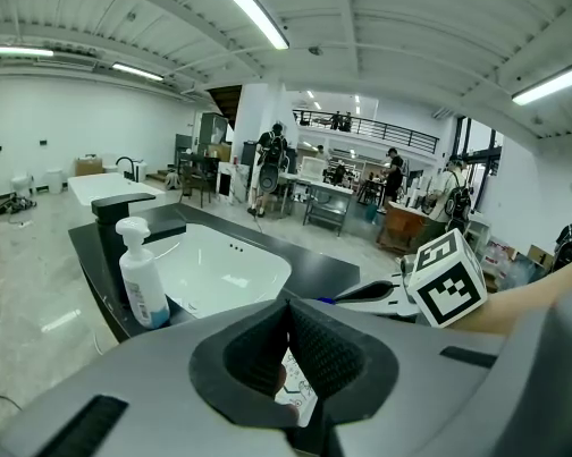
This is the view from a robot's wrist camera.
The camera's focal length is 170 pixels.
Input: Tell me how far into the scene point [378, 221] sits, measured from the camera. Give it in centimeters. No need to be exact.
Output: ~337 cm
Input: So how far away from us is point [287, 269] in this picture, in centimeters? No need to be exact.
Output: ~47 cm
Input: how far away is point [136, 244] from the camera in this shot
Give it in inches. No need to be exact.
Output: ~7 in
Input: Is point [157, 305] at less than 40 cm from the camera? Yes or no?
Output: Yes
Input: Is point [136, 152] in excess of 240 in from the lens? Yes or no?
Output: No
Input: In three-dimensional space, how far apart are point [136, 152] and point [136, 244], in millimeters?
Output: ~5407 mm
